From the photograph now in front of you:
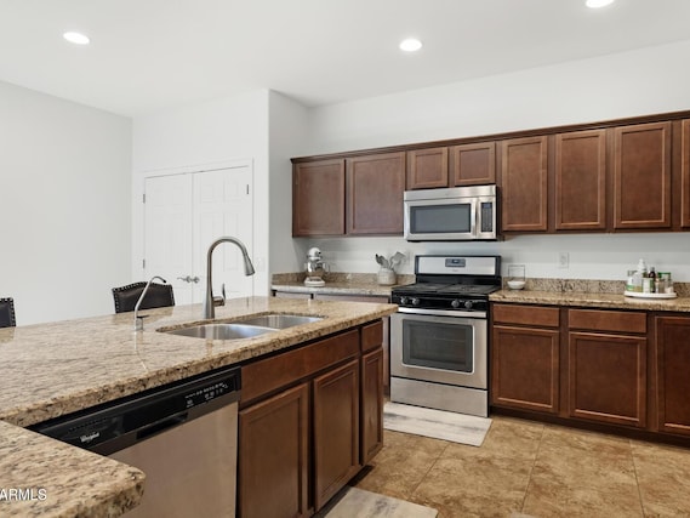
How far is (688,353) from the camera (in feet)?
8.88

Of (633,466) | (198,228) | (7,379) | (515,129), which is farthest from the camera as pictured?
(198,228)

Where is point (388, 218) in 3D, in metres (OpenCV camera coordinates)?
(0.39, -0.36, 3.96)

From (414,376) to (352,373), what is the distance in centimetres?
150

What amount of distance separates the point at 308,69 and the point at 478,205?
5.92ft

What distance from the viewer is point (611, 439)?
2913 mm

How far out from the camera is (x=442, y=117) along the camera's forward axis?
4.08 m

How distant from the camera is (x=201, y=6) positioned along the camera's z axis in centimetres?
274

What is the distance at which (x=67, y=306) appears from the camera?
14.5 feet

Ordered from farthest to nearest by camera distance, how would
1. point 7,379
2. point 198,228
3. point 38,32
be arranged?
point 198,228 > point 38,32 > point 7,379

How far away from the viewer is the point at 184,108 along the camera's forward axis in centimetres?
471

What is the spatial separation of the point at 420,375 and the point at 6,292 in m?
3.66

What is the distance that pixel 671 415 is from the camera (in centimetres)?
276

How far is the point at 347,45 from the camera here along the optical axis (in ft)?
10.7

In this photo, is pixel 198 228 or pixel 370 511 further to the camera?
pixel 198 228

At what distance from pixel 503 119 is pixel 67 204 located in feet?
13.8

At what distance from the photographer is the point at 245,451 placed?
150 cm

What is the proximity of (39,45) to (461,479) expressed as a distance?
4.08 metres

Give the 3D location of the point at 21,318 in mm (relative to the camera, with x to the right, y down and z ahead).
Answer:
(-2941, 540, 4049)

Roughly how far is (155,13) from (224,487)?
281cm

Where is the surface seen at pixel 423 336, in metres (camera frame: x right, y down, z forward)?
(0.62, 0.61, 3.47)

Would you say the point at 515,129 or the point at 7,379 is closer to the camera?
the point at 7,379

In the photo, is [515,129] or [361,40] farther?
[515,129]
